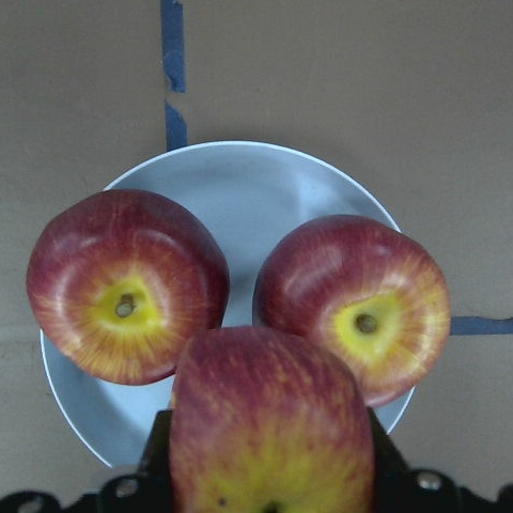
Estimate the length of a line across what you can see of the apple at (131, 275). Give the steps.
True size ≈ 7.0 cm
Edge pixels: (60, 349), (191, 215)
Apparent size = √((191 - 60)² + (349 - 215)²) = 187 px
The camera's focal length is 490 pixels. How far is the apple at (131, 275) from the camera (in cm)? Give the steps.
Distance = focal length × true size / apparent size = 490 × 7.0 / 187 = 18.3 cm
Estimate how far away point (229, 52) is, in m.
0.23
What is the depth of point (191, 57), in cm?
22.7
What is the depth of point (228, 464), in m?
0.11
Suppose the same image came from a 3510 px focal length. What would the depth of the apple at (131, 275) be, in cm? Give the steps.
Distance = focal length × true size / apparent size = 3510 × 7.0 / 187 = 131.4 cm
